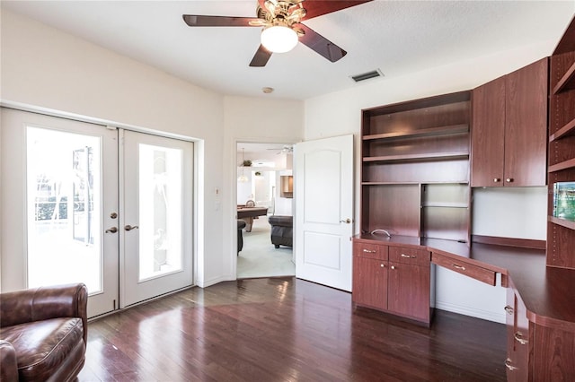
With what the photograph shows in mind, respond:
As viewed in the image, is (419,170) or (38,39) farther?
(419,170)

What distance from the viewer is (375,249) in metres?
2.85

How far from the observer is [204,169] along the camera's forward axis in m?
3.59

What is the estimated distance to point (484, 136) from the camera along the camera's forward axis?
7.97 feet

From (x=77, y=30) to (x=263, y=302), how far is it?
3213 millimetres

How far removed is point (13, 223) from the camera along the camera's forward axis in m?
2.18

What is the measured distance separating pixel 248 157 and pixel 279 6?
8420mm

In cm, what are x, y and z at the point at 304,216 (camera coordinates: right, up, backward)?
(24, -38, -393)

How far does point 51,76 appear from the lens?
2.26m

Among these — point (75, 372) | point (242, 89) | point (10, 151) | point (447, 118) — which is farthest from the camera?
point (242, 89)

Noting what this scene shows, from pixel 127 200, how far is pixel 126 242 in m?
0.47

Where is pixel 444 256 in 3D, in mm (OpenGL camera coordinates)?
(1396, -588, -2383)

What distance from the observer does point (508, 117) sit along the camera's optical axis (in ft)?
7.45

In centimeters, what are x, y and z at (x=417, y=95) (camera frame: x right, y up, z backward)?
(152, 112, -313)

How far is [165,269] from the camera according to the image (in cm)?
344

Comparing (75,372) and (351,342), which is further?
(351,342)

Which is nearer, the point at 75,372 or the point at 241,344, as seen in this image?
the point at 75,372

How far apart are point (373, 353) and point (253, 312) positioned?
1.28 meters

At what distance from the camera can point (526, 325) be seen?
124 centimetres

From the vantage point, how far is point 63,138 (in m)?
2.50

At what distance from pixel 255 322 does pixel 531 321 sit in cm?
218

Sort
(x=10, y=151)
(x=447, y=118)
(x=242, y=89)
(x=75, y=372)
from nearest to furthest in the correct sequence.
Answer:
(x=75, y=372) < (x=10, y=151) < (x=447, y=118) < (x=242, y=89)

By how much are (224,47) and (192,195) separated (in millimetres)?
1957
